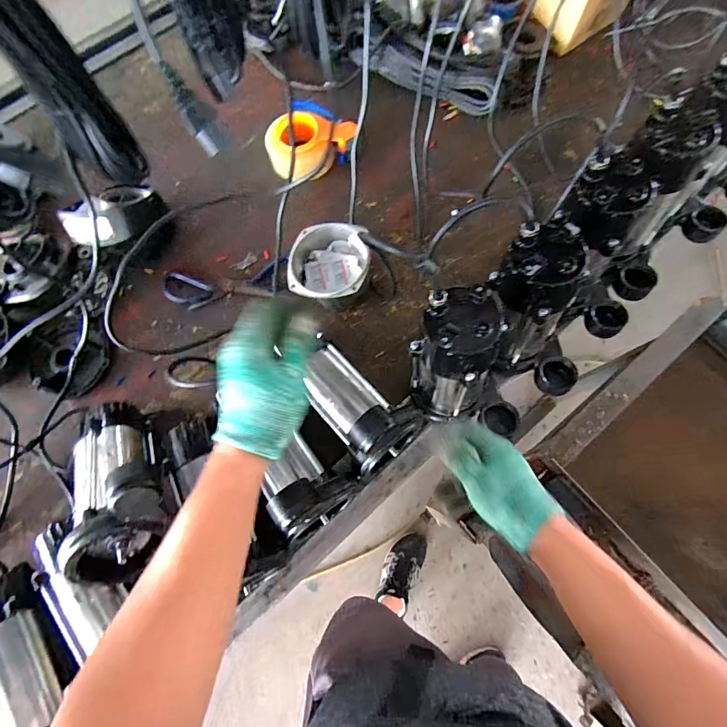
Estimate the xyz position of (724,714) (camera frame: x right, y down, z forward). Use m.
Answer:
(0.240, 0.233, 0.268)

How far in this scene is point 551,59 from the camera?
0.858 metres

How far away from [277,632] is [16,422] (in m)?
0.970

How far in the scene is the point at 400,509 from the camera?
1267 millimetres

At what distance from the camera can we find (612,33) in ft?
2.604

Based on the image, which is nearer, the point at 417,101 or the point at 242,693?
the point at 417,101

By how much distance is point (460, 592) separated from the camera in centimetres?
122.9

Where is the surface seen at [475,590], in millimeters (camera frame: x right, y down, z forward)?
(341, 692, 1229)

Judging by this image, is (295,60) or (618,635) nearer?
(618,635)

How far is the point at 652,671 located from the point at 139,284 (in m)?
0.833

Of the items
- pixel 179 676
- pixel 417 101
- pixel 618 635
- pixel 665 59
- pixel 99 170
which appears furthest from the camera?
pixel 665 59

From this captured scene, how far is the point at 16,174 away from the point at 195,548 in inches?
10.98

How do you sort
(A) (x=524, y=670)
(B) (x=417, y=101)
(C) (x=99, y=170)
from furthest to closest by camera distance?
1. (A) (x=524, y=670)
2. (B) (x=417, y=101)
3. (C) (x=99, y=170)

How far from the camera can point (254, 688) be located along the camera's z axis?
117.1cm

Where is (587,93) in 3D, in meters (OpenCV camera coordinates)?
(0.451, -0.543, 0.812)

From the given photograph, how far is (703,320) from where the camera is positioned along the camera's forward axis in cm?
64.1

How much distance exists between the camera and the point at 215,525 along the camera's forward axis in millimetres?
312

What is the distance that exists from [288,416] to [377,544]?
1.068 metres

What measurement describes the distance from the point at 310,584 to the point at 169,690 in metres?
1.071

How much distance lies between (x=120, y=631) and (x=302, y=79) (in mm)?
1002

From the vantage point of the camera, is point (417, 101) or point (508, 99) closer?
point (417, 101)

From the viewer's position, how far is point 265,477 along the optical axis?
523 millimetres

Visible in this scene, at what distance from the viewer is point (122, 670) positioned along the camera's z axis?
274 mm
